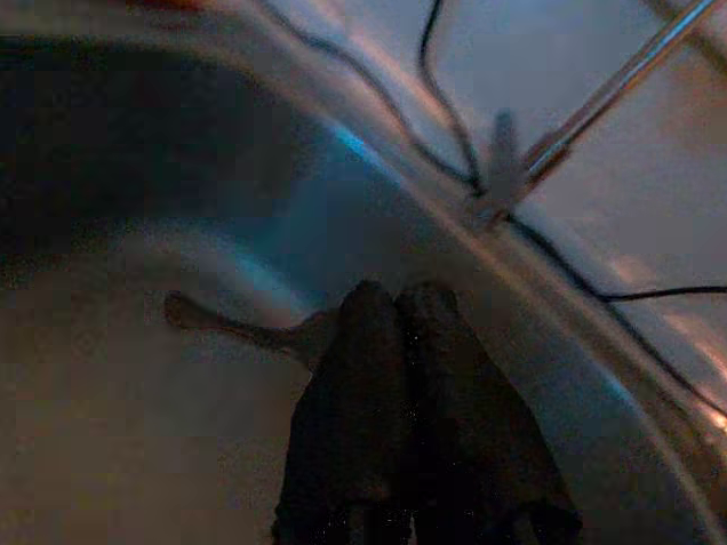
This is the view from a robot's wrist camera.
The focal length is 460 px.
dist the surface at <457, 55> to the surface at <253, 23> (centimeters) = 18.1
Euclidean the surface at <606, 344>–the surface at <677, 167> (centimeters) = 16.5
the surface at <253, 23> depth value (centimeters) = 38.9
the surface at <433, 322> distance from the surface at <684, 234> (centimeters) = 44.2
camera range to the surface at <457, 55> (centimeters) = 40.5
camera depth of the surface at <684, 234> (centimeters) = 41.6
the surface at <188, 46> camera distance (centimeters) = 30.0
